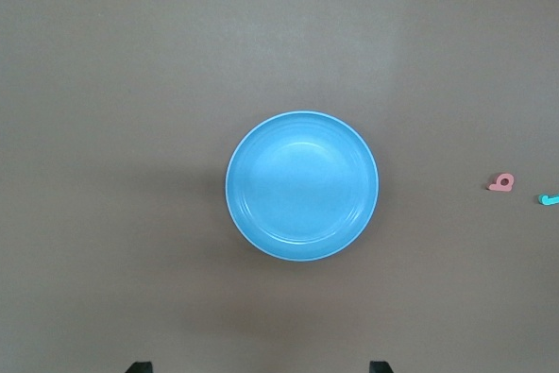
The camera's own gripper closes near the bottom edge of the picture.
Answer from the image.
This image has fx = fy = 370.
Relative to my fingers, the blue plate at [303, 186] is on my right.
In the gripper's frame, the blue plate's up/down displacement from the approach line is 92 millimeters up.
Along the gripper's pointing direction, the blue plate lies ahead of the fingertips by 336 millimeters.
